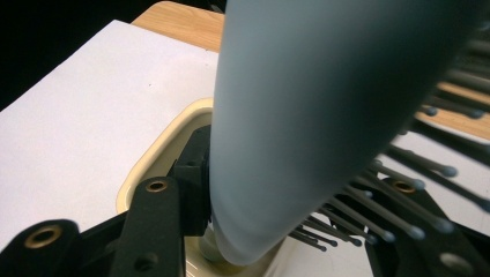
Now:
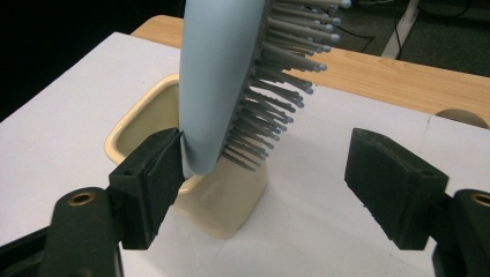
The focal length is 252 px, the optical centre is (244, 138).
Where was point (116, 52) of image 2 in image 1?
[116, 45]
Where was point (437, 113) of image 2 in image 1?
out of view
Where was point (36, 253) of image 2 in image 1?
on the gripper
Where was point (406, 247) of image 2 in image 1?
on the gripper
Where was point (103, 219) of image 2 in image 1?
on the gripper
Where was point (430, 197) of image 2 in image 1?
on the gripper
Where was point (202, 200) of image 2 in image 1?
out of view
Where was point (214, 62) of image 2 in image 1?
moved
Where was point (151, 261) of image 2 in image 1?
out of view
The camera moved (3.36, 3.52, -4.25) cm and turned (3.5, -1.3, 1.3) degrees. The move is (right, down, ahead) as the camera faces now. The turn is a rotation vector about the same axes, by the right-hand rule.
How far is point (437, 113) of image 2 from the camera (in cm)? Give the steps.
Same point in image 1: out of view, so can't triangulate
Depth by eye: about 27.6 cm
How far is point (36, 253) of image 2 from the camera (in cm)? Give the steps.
Same point in image 1: it moves with the camera, so can't triangulate
Depth by eye: about 5.8 cm
